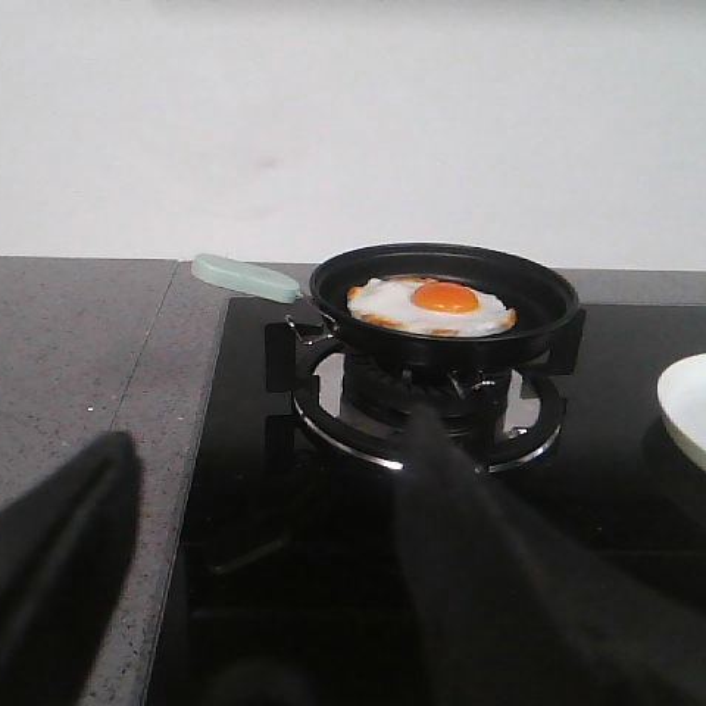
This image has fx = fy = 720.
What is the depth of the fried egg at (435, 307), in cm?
45.7
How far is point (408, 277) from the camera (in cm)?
52.0
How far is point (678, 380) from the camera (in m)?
0.490
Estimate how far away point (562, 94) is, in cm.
66.7
